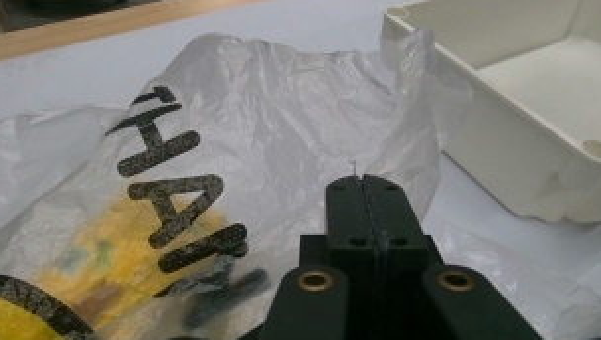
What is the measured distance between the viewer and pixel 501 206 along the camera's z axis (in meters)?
0.292

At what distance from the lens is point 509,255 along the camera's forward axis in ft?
0.858

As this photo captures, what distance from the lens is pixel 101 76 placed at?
0.393 meters

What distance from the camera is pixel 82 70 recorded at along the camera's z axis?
398mm

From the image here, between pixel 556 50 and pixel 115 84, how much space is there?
0.443m

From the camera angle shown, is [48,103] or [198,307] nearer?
[198,307]

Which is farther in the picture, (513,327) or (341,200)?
(341,200)

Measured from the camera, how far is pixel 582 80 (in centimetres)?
41.0

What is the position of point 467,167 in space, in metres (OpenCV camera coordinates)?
(0.122, -0.002, 0.308)

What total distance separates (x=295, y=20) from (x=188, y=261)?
1.313 feet

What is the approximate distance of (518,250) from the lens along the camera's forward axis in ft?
0.874

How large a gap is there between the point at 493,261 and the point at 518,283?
1.9 centimetres

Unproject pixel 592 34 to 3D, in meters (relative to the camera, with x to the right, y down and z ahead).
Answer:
(0.315, -0.146, 0.455)

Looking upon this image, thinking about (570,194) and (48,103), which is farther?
(48,103)

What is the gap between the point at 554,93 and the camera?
39.1cm

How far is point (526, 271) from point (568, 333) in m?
0.043

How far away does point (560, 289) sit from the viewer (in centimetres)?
24.3
